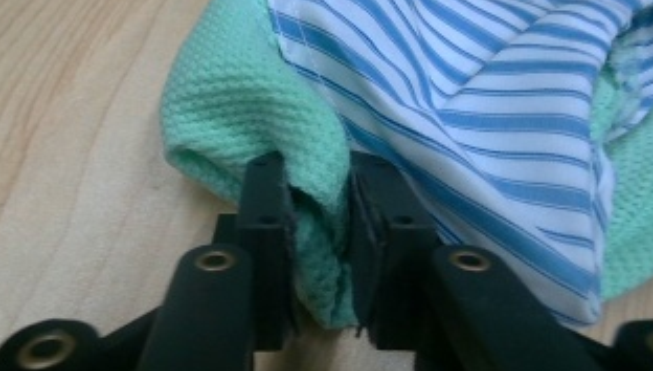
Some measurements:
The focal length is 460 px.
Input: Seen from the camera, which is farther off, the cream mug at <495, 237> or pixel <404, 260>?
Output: not in frame
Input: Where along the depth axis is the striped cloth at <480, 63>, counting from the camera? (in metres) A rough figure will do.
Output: 0.13m
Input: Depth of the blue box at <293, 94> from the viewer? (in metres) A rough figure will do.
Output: blue box not found
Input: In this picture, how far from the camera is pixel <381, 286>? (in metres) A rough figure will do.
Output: 0.08m
